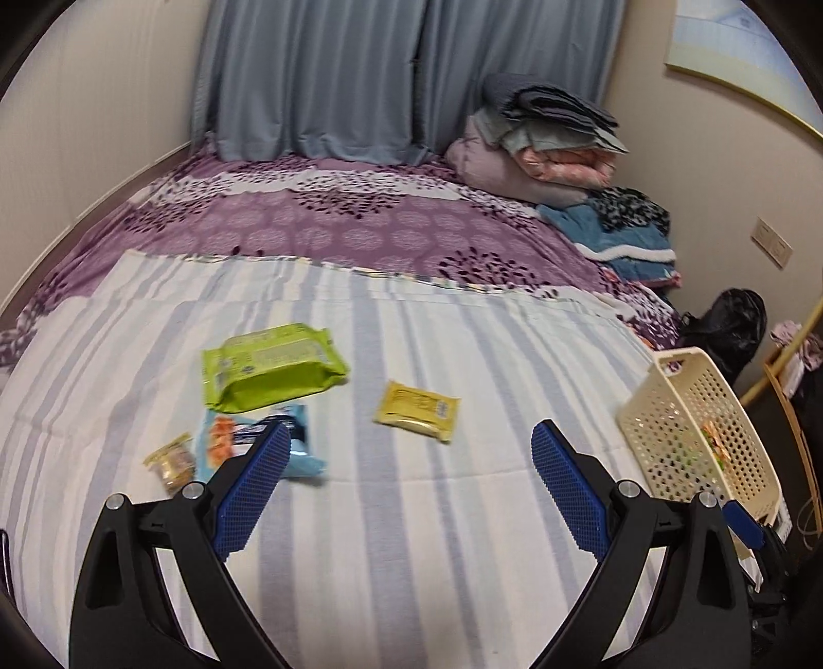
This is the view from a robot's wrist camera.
**If you push the green snack bag located at column 255, row 370 toward the centre of the photo, on which side of it are you, right or left?**
Left

**Should a centred tool travel away from or towards the right side of the frame to grab the green snack bag located at column 255, row 370?**
Away from

